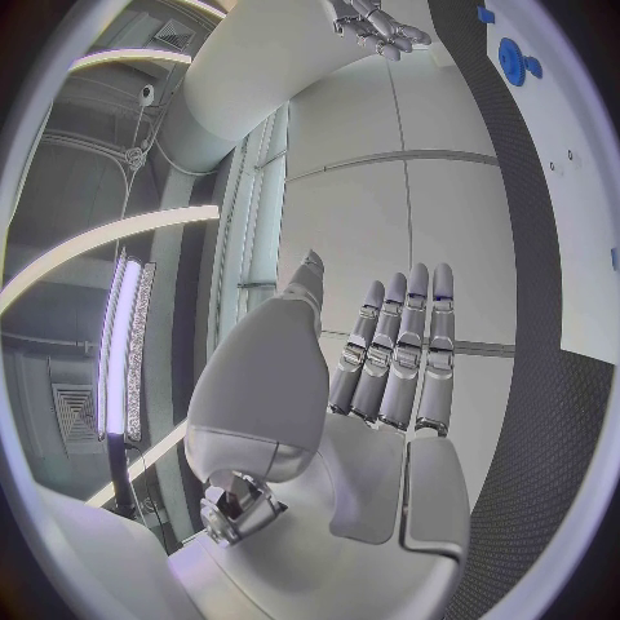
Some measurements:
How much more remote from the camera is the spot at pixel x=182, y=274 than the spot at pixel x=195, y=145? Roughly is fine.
Measured from the camera, the spot at pixel x=182, y=274 sits behind the spot at pixel x=195, y=145 by 0.41 metres.
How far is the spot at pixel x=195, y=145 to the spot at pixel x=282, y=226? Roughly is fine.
The estimated distance from the spot at pixel x=282, y=226 to the spot at pixel x=195, y=145 is 1.04 metres.
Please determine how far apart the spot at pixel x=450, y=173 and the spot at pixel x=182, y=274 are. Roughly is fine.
The Euclidean distance from the spot at pixel x=450, y=173 to the spot at pixel x=182, y=274 measures 2.24 metres.
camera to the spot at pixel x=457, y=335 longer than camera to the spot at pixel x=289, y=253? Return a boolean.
False
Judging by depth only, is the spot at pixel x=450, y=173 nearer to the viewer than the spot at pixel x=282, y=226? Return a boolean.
True
